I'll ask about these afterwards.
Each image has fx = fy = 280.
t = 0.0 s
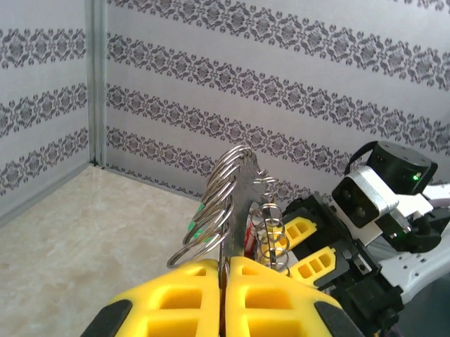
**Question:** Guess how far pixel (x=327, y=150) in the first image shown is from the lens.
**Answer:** Its depth is about 718 mm.

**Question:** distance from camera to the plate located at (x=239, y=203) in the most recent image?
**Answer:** Roughly 109 mm.

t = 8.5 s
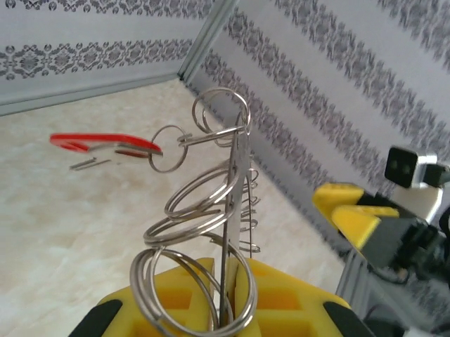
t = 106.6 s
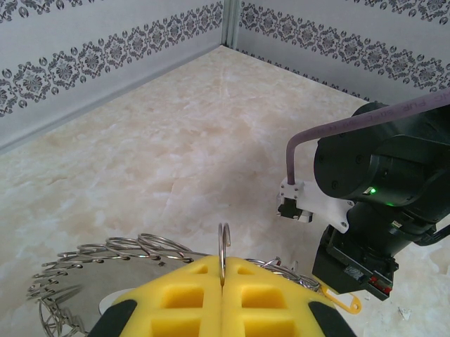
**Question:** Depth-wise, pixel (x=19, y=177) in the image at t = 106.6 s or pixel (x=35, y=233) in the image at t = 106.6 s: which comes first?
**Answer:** Going with pixel (x=35, y=233) in the image at t = 106.6 s.

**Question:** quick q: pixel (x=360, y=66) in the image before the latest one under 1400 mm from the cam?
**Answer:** yes

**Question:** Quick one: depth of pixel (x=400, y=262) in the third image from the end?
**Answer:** The camera is 466 mm from pixel (x=400, y=262) in the third image from the end.

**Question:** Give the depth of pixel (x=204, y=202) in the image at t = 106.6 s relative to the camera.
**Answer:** It's 414 mm away.

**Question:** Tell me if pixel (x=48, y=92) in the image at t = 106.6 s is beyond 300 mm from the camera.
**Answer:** yes

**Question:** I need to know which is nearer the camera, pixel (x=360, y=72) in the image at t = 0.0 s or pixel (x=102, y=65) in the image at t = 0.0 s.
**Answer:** The closer one is pixel (x=360, y=72) in the image at t = 0.0 s.

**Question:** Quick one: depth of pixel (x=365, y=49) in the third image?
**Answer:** The depth is 669 mm.

